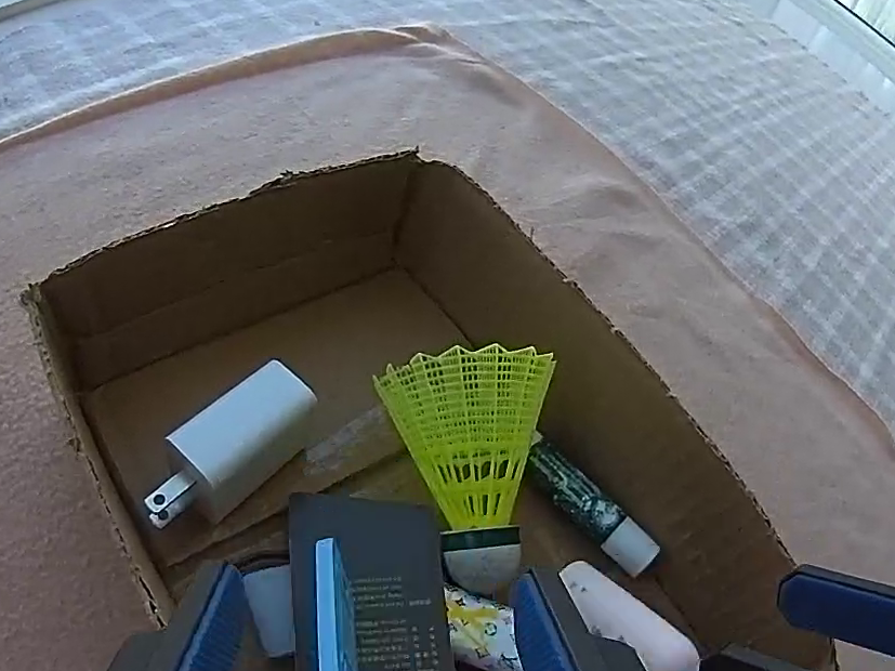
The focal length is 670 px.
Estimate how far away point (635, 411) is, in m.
0.210
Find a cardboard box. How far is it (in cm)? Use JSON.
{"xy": [360, 266], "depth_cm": 27.8}
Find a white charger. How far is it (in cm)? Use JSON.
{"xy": [234, 442], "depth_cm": 19.8}
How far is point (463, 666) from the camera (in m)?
0.206
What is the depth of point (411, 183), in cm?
25.9
